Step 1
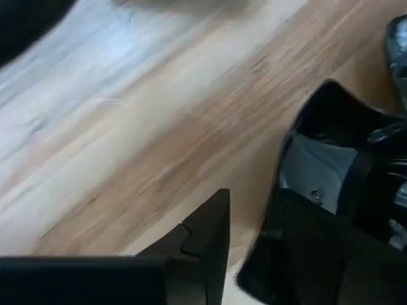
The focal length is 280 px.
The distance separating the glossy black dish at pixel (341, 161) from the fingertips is 3.9 cm.
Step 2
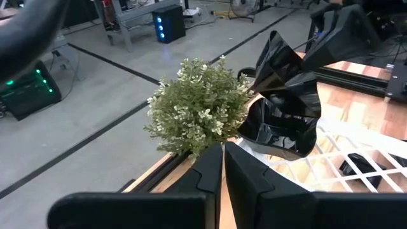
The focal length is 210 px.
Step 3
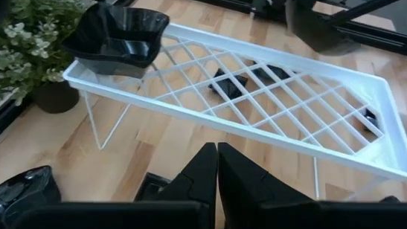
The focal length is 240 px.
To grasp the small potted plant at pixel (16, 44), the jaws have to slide left.
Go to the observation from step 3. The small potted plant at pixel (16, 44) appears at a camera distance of 25.1 cm.
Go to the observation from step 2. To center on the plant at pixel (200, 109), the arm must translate left.
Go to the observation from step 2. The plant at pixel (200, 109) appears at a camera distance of 31.2 cm.
